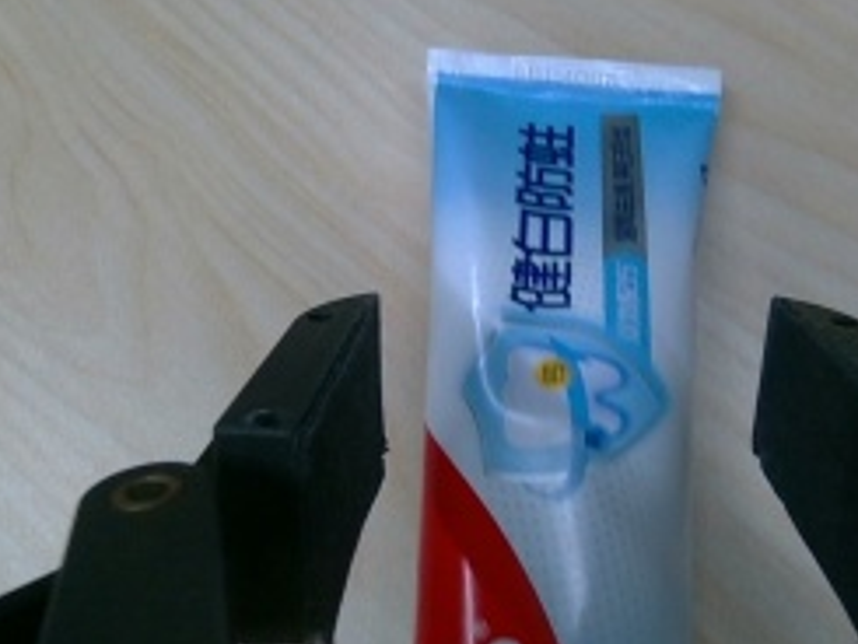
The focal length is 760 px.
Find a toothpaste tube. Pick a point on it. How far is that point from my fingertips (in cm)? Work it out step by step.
Where the fingertips would meet: pixel (556, 338), depth ≈ 11.2 cm
Toothpaste tube: pixel (572, 138), depth ≈ 14.4 cm
Forward = object depth − fingertip depth = 14.4 − 11.2 = 3.2 cm
Right of the fingertips ≈ 0.6 cm
Down from the fingertips ≈ -3.6 cm
Total distance = √(forward² + right² + down²) = √(3.2² + 0.6² + (-3.6)²) = 4.9 cm
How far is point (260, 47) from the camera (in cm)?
16.9
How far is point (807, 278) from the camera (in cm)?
14.7
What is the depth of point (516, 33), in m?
0.167
